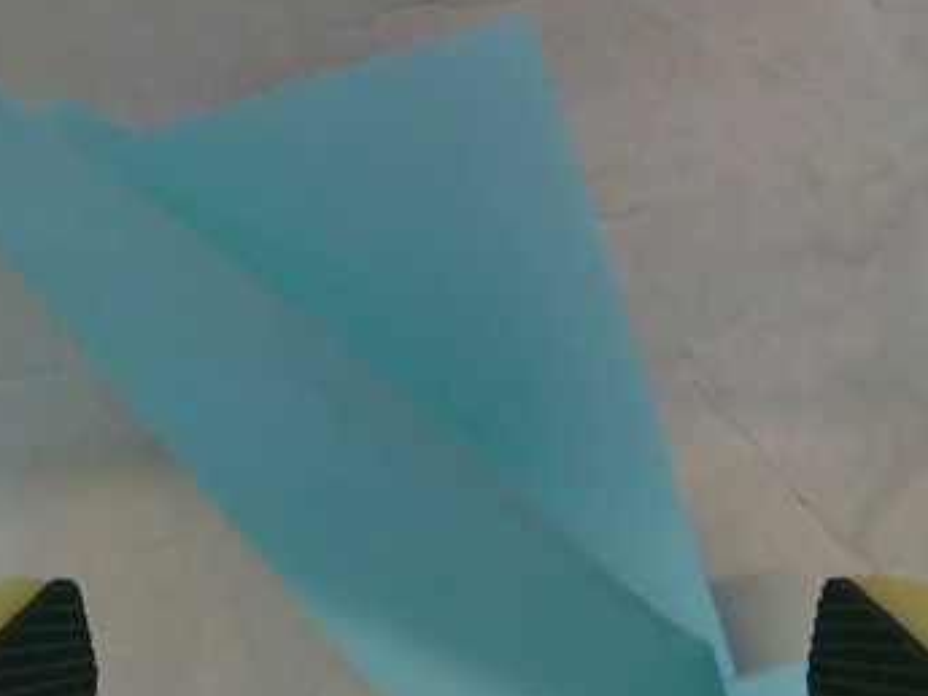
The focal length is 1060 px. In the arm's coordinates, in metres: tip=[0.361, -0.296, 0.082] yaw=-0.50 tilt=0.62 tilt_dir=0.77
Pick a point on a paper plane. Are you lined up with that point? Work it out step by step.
Paper plane: at (406, 395)
Going straight down, the gripper lands at: (358, 534)
Gap right in the image ≈ 0.007 m
Gap up in the image ≈ 0.021 m
Image right, in the arm's axes = (cos(yaw), sin(yaw)) = (cos(-0.50), sin(-0.50)) = (0.878, -0.479)
Image up, in the arm's axes = (-sin(yaw), cos(yaw)) = (0.479, 0.878)
Move = gap right × image right + gap up × image up = 0.007 × (0.878, -0.479) + 0.021 × (0.479, 0.878) = (0.016, 0.015) m
New position = tip + move = (0.361, -0.296) + (0.016, 0.015) = (0.377, -0.281) m
Distance to move = √(0.016² + 0.015²) = 0.022 m
Lined up (within 0.02 m)? 0.022 ≥ 0.02, so no
